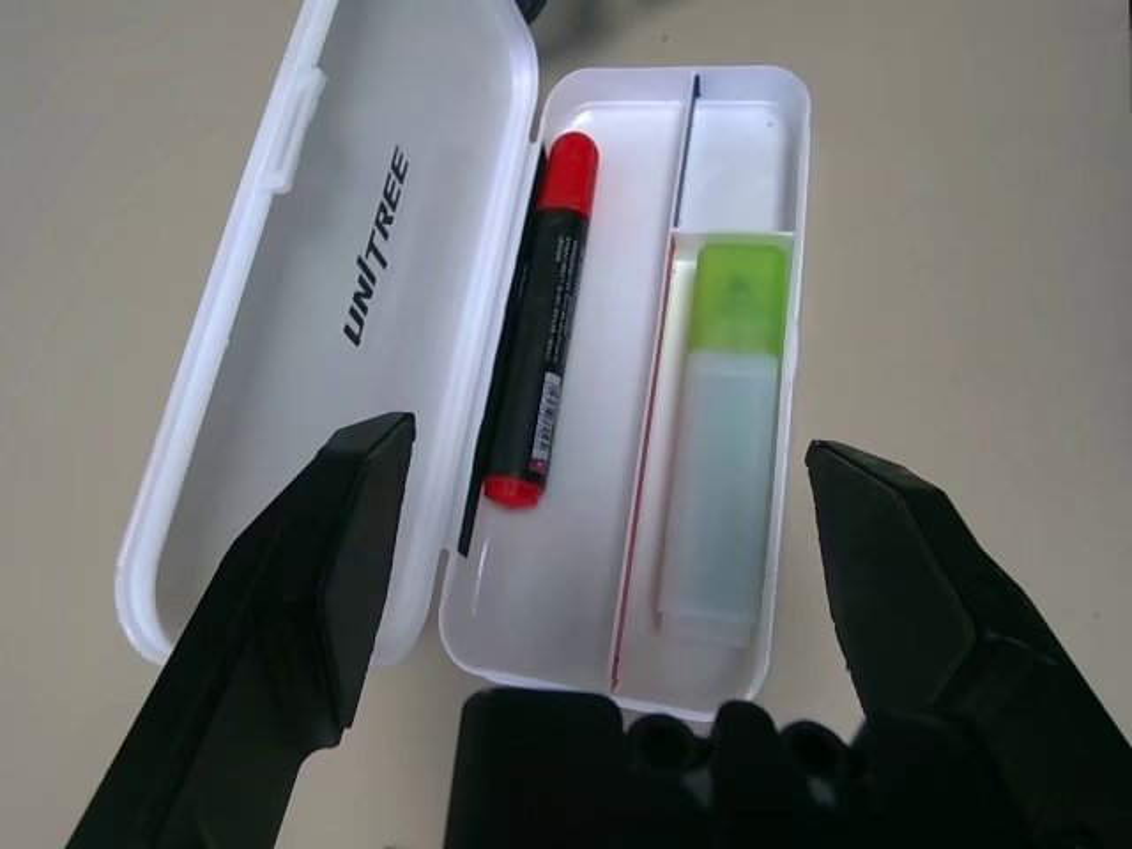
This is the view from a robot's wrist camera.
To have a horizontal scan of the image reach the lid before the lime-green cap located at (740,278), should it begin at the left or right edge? left
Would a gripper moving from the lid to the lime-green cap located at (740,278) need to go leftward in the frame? no
